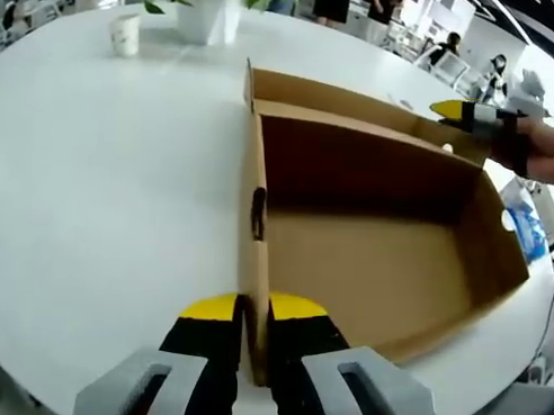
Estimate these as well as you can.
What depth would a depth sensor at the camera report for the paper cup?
11.3 in.

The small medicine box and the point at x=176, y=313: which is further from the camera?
Small medicine box not visible.

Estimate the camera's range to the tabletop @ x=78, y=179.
7.1 in.

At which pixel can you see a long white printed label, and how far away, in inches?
No long white printed label in view.

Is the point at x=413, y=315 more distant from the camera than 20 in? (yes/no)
No.

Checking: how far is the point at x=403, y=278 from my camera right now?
7.6 in.

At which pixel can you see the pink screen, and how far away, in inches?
Not visible.

